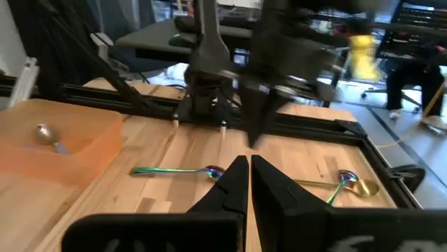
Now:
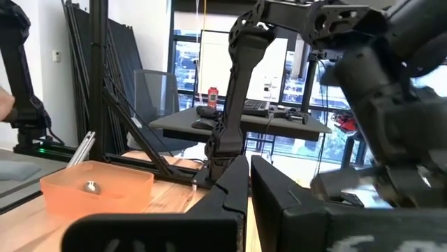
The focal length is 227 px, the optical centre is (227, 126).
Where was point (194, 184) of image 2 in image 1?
[175, 119]
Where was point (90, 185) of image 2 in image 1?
[42, 128]
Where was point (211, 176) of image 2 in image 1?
[195, 109]
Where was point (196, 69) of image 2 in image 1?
out of view
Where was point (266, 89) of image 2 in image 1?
out of view
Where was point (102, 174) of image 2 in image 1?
[56, 115]
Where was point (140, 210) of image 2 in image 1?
[111, 157]
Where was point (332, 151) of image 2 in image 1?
hidden
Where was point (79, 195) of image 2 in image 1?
[21, 150]
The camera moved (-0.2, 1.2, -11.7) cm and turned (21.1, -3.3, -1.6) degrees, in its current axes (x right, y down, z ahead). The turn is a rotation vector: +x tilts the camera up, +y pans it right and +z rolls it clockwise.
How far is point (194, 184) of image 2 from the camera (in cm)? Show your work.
Same point in image 1: (175, 119)
Lens distortion: small
Without the rotation = (175, 119) rotated by (-21.1, 3.3, 1.6) degrees = (185, 204)
Disparity in y = 204 - 184 = 20 px
Pixels from centre = 204 - 126 = 78 px
Depth = (focal length × move down - pixels from centre × move ahead) / disparity = (227 × 1.2 - 78 × (-11.7)) / 20 = (272.4 - (-912.6)) / 20 = 1185 / 20 = 59.2 cm
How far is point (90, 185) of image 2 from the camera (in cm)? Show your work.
Same point in image 1: (42, 128)
Lens distortion: small
Without the rotation = (42, 128) rotated by (-21.1, 3.3, 1.6) degrees = (50, 208)
Disparity in x = 50 - 90 = -40 px
Pixels from centre = 50 - 227 = -177 px
Depth = (focal length × move right - pixels from centre × move ahead) / disparity = (227 × (-0.2) - (-177) × (-11.7)) / (-40) = (-45.4 - 2070.9) / (-40) = -2116.3 / (-40) = 52.9 cm
